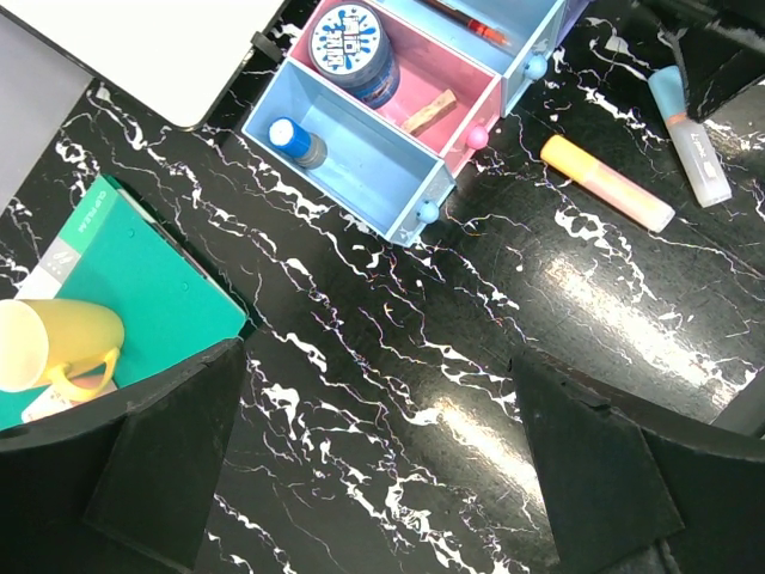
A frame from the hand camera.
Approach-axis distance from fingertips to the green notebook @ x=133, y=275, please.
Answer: about 245 mm
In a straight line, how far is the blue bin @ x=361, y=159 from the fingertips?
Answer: about 331 mm
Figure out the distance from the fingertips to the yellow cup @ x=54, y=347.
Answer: about 383 mm
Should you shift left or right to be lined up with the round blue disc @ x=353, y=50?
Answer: left
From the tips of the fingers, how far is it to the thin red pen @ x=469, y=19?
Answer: about 386 mm
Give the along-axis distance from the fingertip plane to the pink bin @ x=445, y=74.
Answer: about 323 mm
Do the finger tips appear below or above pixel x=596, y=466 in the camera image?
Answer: above
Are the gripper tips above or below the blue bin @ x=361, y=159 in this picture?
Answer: below
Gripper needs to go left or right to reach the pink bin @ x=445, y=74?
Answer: right
